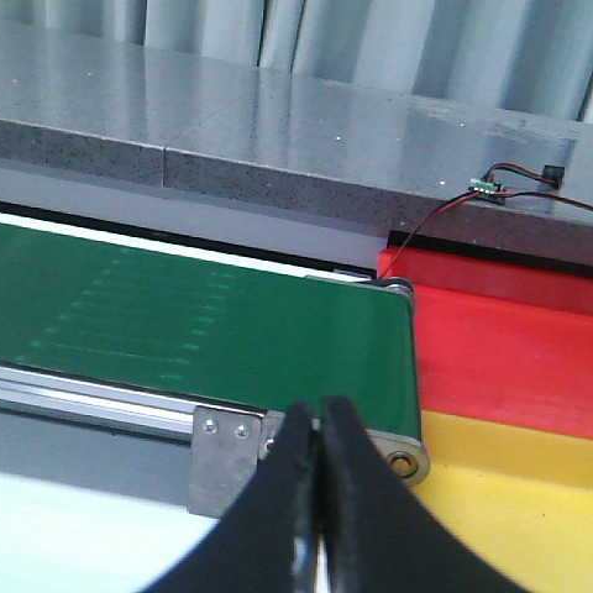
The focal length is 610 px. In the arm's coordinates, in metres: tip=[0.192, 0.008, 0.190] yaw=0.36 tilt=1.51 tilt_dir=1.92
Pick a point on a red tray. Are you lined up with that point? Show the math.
Red tray: at (524, 346)
Where the gripper would land if it went straight down: below the image
Gap right in the image: about 0.197 m
Gap up in the image: about 0.360 m
Image right, in the arm's axes = (cos(yaw), sin(yaw)) = (cos(0.36), sin(0.36)) = (0.936, 0.352)
Image up, in the arm's axes = (-sin(yaw), cos(yaw)) = (-0.352, 0.936)
Move = gap right * image right + gap up * image up = 0.197 * (0.936, 0.352) + 0.360 * (-0.352, 0.936) = (0.058, 0.406) m
Target = tip + move = (0.192, 0.008) + (0.058, 0.406) = (0.250, 0.414) m
Length of the move = sqrt(0.058^2 + 0.406^2) = 0.410 m
Lined up (within 0.02 m)? 0.410 >= 0.02, so no
